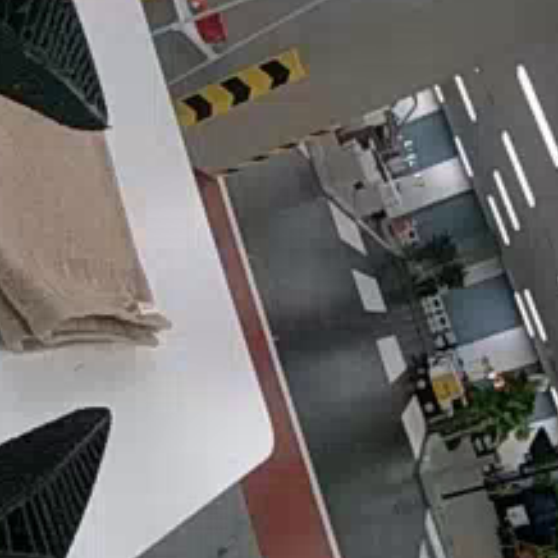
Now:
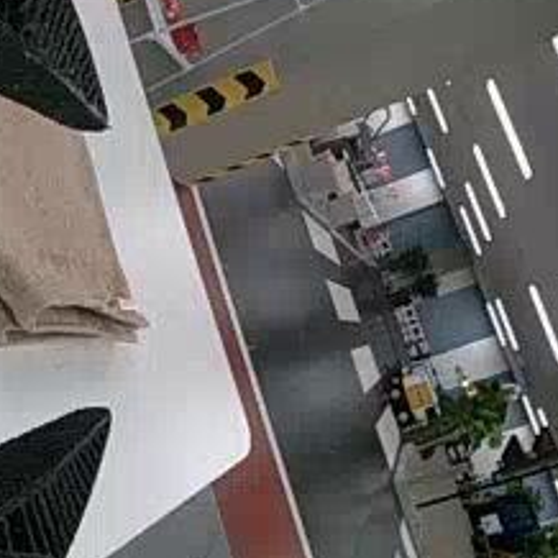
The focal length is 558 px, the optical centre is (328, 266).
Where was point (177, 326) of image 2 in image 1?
[199, 325]
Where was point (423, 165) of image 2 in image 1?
[451, 153]
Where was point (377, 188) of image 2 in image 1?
[403, 177]
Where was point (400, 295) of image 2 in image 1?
[427, 285]
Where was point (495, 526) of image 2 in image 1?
[521, 518]
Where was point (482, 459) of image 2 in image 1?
[509, 450]
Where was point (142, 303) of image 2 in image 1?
[163, 304]
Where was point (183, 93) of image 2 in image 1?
[207, 83]
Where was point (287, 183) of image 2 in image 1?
[313, 172]
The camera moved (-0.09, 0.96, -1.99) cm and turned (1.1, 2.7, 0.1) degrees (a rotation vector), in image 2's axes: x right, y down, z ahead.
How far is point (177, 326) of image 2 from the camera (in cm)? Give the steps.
Match in image 1: (199, 325)
Lens distortion: small
Without the rotation = (199, 325) rotated by (-1.1, -2.7, -0.1) degrees = (171, 337)
Disparity in y = 337 − 326 = 11 px
Pixels from centre = 337 − 266 = 71 px
Depth = (focal length × move down − pixels from centre × move ahead) ÷ disparity = (558 × 0.96 − 71 × (-1.99)) ÷ 11 = (535.68 − (-141.29)) ÷ 11 = 676.97 ÷ 11 = 61.5 cm
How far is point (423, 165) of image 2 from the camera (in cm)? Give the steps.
Match in image 1: (451, 153)
Lens distortion: small
Without the rotation = (451, 153) rotated by (-1.1, -2.7, -0.1) degrees = (423, 165)
Disparity in x = 423 − 423 = 0 px, too small to triangulate
Estimated depth ≈ 1316.8 cm
